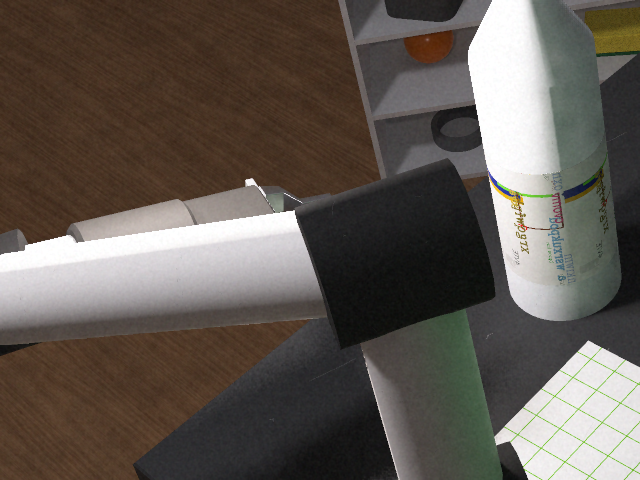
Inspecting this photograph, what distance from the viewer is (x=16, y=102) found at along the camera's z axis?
10.638 ft

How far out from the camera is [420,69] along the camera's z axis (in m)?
2.818

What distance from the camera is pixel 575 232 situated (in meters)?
1.278

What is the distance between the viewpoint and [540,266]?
1305 millimetres

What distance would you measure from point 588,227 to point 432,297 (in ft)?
1.468

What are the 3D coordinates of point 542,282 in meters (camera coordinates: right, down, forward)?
(0.167, 0.032, 1.317)

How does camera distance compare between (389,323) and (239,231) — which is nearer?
(389,323)

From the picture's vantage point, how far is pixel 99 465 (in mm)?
2577

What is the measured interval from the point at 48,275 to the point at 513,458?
11.59 inches

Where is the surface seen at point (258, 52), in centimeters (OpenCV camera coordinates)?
(-11.2, -34.3, 320.3)

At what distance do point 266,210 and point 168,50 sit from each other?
2113mm

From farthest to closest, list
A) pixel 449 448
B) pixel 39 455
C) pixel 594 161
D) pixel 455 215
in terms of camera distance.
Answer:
pixel 39 455 → pixel 594 161 → pixel 449 448 → pixel 455 215

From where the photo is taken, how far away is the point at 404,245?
2.781 ft

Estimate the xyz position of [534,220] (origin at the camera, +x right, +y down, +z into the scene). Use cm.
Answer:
(15.6, -1.4, 127.1)

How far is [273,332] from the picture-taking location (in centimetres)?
269.7

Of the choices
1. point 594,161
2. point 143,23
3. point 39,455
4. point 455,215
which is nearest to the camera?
point 455,215

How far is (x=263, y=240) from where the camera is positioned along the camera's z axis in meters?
0.915

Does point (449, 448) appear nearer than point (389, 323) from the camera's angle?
No

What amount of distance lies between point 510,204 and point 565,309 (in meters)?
0.110

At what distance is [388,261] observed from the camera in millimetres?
848

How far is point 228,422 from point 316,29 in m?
1.953

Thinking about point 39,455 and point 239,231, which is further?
point 39,455

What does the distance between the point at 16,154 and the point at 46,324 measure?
212.4cm
